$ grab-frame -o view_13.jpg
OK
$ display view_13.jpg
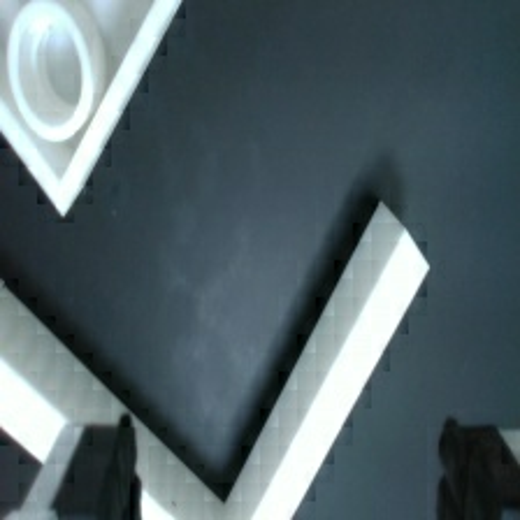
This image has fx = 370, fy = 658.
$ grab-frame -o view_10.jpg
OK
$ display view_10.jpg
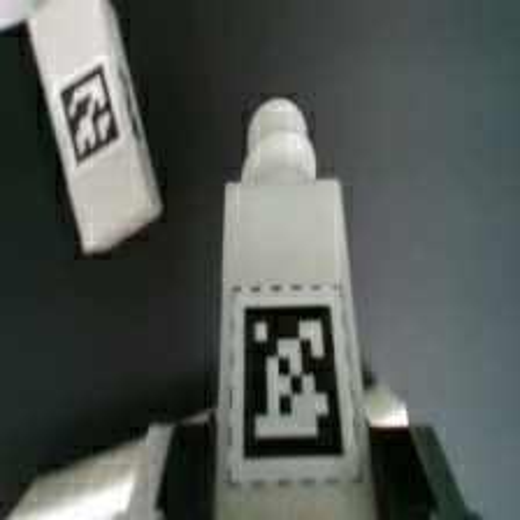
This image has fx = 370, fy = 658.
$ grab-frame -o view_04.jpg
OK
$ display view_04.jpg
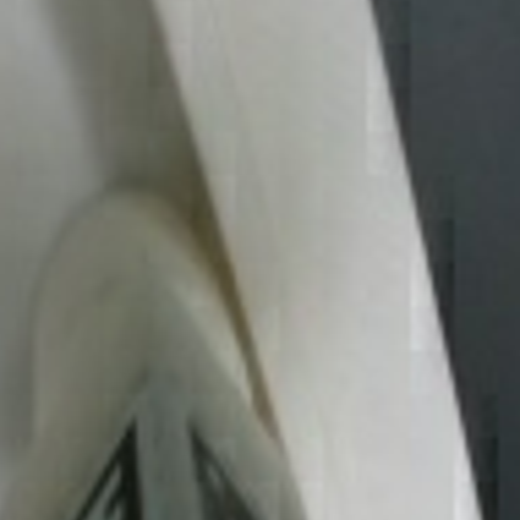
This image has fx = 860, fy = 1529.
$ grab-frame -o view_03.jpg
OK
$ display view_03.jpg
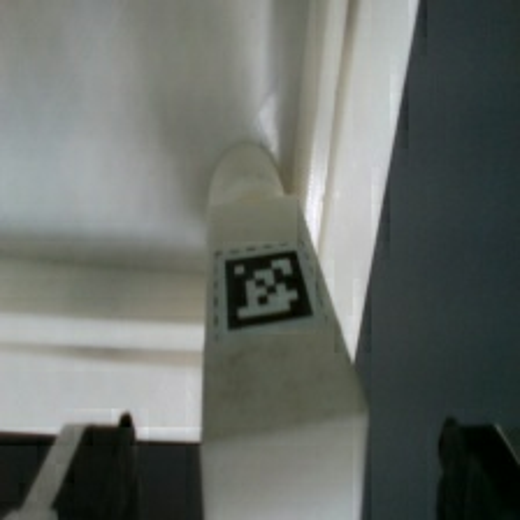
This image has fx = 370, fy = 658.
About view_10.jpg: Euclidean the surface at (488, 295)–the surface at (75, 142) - 23.4 centimetres.
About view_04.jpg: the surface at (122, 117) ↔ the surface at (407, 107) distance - 5.2 centimetres.
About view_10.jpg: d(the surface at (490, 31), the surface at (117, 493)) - 25.6 centimetres.
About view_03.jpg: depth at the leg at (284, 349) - 8.0 centimetres.
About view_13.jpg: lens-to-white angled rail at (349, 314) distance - 20.4 centimetres.
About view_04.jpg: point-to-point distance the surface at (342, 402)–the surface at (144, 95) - 4.4 centimetres.
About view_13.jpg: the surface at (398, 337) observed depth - 24.0 centimetres.
